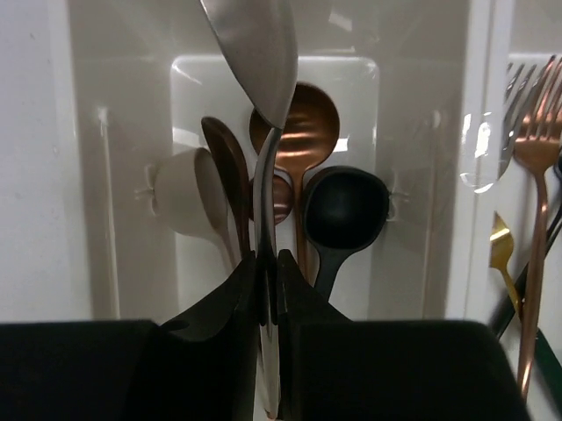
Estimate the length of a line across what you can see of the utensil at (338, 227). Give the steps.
True size ≈ 4.2 cm
Edges: (304, 201), (364, 248)
Size in the image = √((364 − 304)² + (248 − 201)²) = 76 px
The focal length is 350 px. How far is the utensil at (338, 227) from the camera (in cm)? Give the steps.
Depth = focal length × true size / size in the image = 350 × 4.2 / 76 = 19.3 cm
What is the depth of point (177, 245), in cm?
21.4
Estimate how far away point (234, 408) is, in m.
0.087
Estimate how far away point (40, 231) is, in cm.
21.6
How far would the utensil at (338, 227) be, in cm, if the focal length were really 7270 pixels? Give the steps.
Depth = focal length × true size / size in the image = 7270 × 4.2 / 76 = 401.8 cm
